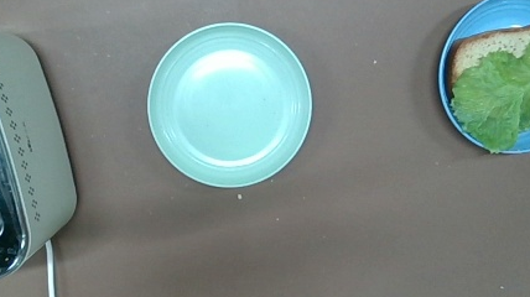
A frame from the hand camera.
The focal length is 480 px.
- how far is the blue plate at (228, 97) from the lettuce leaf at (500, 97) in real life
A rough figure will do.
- 32 cm.
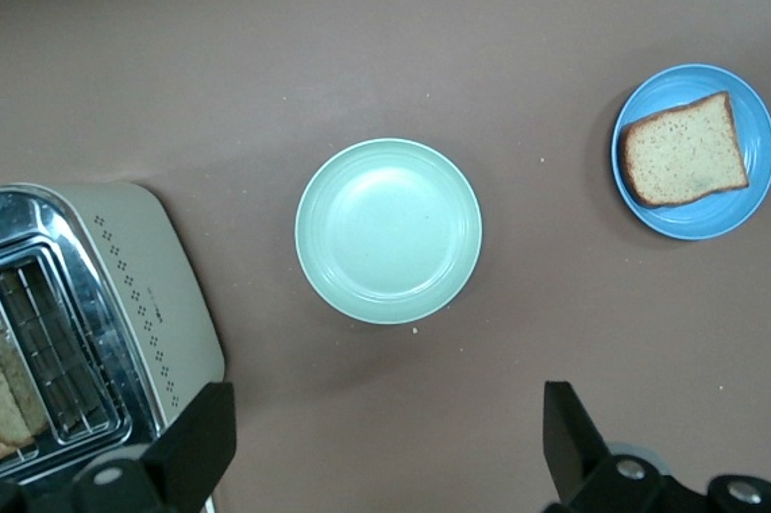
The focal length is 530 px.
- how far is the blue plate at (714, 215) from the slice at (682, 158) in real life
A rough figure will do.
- 8 cm.
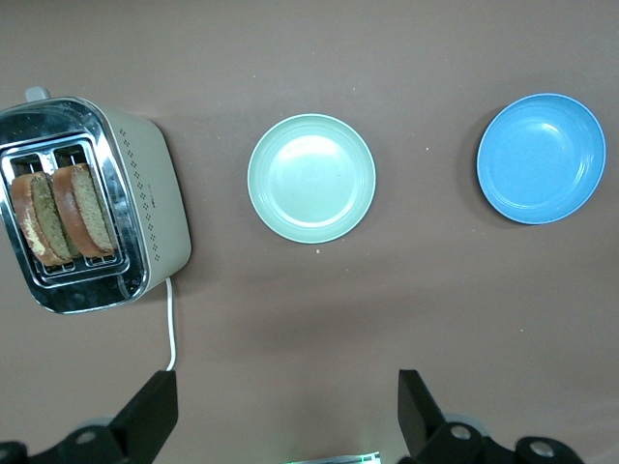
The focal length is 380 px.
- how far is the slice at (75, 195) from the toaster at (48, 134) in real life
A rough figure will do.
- 9 cm.
